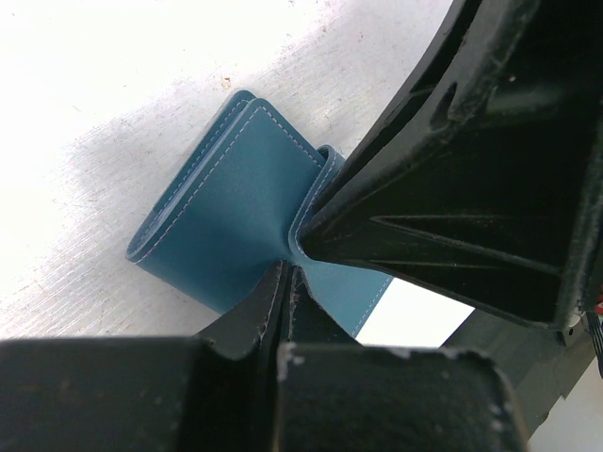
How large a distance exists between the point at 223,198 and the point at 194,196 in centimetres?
1.0

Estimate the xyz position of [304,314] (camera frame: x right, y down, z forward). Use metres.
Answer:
(0.001, 0.021, 0.092)

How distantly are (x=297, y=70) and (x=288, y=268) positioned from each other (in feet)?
0.271

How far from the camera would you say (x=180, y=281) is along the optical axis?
131mm

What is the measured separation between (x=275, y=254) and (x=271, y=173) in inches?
1.25

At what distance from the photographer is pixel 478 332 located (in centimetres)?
25.0

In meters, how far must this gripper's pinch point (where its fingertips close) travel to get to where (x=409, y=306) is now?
0.094

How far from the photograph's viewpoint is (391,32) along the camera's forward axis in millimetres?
172

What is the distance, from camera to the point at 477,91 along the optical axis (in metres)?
0.059

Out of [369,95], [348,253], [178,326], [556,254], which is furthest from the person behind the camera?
[369,95]

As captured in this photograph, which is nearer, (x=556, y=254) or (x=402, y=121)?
(x=556, y=254)

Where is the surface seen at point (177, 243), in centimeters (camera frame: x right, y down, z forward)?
(-4.2, 0.5, 12.7)

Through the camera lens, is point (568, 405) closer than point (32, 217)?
No

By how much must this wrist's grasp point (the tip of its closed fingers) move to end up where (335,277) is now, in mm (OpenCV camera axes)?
(21, 3, 12)

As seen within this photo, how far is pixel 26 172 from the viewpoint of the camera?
11.7cm

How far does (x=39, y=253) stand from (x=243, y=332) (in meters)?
0.087

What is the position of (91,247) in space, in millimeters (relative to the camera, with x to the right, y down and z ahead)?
(-73, 6, 129)

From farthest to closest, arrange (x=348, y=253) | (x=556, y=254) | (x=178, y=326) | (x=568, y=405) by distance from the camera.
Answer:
(x=568, y=405)
(x=178, y=326)
(x=348, y=253)
(x=556, y=254)

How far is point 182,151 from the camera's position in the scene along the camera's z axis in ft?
0.453

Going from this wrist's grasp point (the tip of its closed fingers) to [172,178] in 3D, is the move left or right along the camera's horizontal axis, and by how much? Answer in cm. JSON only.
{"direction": "left", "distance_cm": 4.2}

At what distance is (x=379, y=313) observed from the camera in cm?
20.0

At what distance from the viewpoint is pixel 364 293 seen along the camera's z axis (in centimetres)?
16.9

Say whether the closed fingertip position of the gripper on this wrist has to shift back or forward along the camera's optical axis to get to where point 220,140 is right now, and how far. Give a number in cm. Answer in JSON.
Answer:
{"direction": "back", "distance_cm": 2.0}

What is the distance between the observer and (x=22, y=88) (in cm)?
11.3

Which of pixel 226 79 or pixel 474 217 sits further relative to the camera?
pixel 226 79

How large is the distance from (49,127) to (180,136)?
41mm

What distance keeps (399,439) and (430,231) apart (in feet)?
0.248
